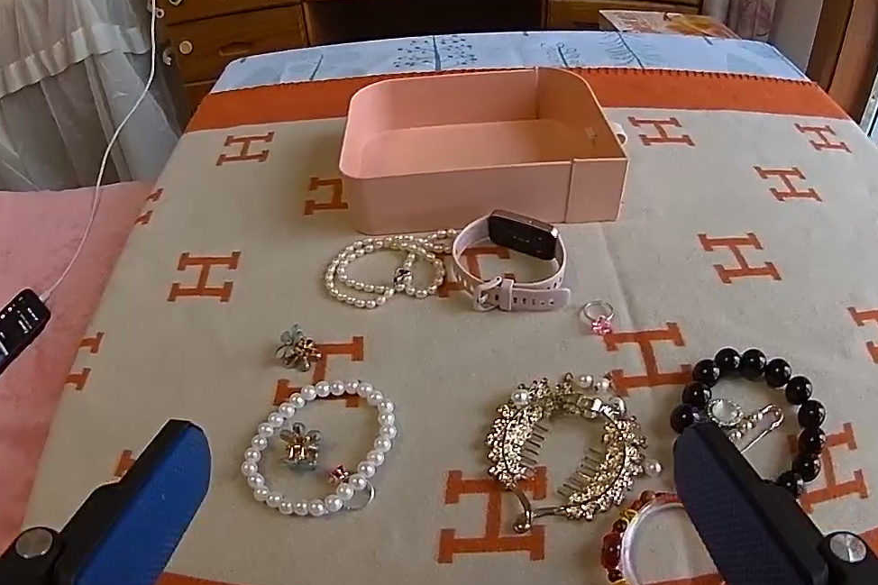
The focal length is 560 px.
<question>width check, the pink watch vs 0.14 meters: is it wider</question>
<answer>no</answer>
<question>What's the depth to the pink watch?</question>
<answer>Its depth is about 0.328 meters.</answer>
